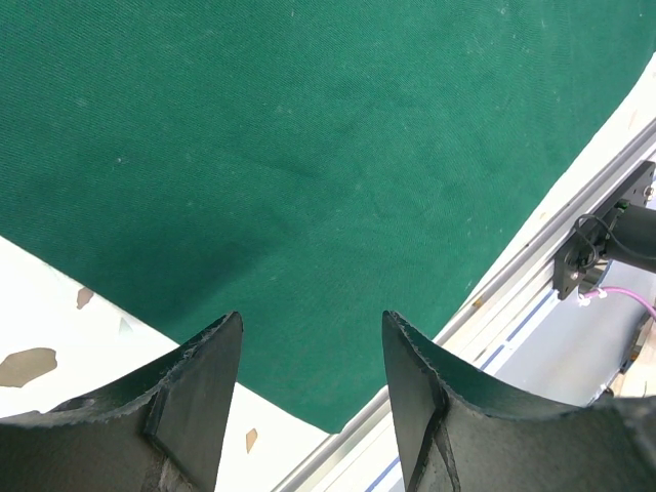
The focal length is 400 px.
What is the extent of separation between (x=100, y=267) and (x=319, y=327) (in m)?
0.116

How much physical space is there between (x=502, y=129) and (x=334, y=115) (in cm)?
13.9

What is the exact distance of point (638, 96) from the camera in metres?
0.388

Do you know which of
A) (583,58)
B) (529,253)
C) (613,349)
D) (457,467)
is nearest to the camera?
(457,467)

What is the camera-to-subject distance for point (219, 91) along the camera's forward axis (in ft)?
0.470

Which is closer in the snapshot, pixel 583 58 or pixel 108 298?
pixel 108 298

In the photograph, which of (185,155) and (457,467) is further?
(185,155)

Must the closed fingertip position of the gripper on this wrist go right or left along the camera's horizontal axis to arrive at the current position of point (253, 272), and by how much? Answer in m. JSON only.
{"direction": "left", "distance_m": 0.028}

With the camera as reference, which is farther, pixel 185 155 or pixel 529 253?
pixel 529 253

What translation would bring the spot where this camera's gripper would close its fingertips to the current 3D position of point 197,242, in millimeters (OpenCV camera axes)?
(-47, -27, 11)

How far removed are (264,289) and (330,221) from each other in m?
0.046

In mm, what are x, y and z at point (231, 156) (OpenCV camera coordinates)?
(-40, -36, 155)

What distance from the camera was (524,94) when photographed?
26.0 centimetres

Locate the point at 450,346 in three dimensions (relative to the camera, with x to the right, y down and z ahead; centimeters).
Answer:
(9.7, 8.2, 33.4)

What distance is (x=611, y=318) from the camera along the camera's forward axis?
0.624 m

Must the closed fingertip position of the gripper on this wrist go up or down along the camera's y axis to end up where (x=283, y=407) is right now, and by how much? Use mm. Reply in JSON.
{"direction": "down", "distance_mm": 66}

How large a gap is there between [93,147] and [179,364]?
79 mm

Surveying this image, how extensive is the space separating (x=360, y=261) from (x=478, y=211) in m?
0.106

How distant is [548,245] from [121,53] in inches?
15.02

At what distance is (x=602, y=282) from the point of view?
0.521 meters

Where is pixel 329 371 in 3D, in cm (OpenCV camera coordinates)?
(-0.3, 7.3, 24.0)

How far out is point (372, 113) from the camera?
190 millimetres

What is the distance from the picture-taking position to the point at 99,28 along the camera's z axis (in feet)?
0.381

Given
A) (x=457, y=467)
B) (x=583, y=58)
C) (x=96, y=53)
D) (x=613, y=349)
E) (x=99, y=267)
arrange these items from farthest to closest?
(x=613, y=349), (x=583, y=58), (x=99, y=267), (x=96, y=53), (x=457, y=467)

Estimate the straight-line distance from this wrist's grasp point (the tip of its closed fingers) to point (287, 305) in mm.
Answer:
54

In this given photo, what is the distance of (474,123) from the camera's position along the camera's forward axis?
0.239 metres

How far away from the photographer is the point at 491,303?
0.353m
